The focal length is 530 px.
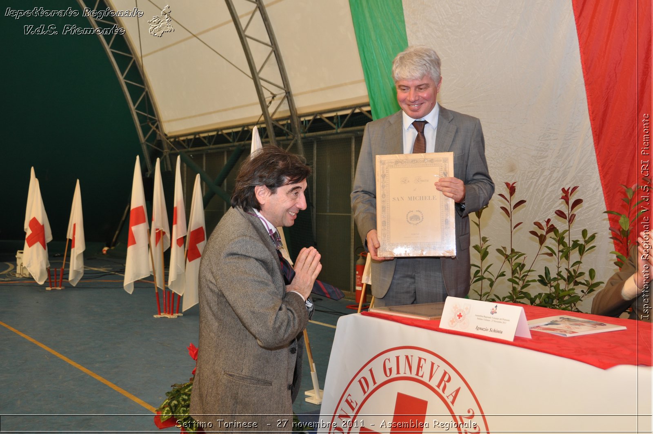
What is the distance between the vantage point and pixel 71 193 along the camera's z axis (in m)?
12.8

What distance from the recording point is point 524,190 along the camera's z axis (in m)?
4.21

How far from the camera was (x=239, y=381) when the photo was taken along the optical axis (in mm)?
1533

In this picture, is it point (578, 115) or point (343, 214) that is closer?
point (578, 115)

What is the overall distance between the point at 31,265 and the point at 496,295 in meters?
6.96

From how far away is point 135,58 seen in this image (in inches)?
458

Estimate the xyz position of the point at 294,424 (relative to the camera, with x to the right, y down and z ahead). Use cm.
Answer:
(-12, 79, 202)

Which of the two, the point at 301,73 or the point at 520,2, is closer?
the point at 520,2

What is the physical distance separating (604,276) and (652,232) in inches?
102

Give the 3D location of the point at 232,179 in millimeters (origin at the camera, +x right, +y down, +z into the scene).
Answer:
(-1850, -742, 10422)

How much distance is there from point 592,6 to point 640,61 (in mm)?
597

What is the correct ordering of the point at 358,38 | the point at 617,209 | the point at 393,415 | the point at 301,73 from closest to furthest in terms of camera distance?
the point at 393,415 < the point at 617,209 < the point at 358,38 < the point at 301,73

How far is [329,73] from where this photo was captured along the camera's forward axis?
7.57m

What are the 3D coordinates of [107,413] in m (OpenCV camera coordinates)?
(-1.36, 1.22, 3.28)

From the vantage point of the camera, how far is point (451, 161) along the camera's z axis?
1786mm

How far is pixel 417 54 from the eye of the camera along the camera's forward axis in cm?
192

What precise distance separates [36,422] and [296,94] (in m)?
6.25

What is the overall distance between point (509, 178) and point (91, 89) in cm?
1057

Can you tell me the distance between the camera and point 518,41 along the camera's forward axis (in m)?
4.14

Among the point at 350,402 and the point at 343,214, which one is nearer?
the point at 350,402

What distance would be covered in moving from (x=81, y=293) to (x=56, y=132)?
18.7 feet

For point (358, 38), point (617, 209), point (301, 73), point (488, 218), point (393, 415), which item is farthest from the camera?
point (301, 73)

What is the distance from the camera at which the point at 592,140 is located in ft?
12.4
